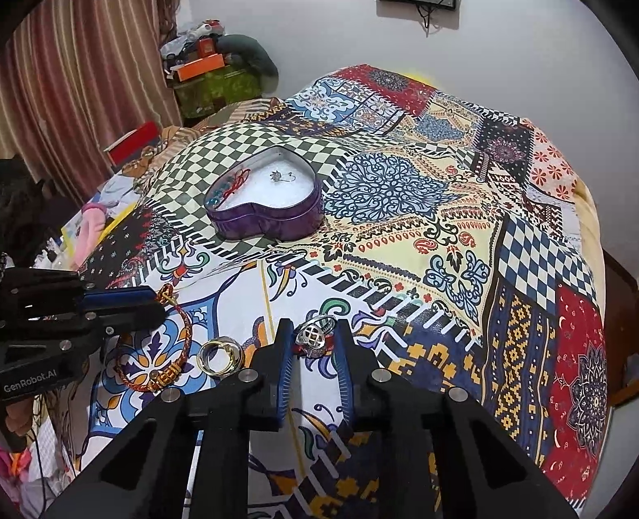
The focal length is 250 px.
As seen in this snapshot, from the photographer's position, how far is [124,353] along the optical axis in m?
0.108

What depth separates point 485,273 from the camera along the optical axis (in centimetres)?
15.3

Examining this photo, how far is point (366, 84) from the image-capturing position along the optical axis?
479 millimetres

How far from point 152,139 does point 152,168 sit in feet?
1.316

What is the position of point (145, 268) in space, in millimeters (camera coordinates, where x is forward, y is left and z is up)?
(180, 149, -7)

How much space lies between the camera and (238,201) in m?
0.200

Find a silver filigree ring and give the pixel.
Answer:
(313, 336)

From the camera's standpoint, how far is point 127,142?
815 millimetres

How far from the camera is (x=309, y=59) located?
1162 millimetres

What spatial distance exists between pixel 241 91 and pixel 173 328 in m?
1.679

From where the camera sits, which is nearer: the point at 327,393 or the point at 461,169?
the point at 327,393

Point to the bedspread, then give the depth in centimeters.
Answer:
[440, 223], 16.4 centimeters

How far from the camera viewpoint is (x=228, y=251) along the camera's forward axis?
0.655 feet

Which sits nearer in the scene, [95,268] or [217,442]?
[217,442]

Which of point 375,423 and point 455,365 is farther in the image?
point 455,365

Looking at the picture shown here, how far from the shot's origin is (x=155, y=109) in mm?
1225

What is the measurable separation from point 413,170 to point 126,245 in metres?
0.304

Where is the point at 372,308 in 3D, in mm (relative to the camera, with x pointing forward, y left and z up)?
(132, -29, -26)

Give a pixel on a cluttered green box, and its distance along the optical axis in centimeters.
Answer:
(220, 83), 114.6 centimeters

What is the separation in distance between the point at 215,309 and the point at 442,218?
16.3cm
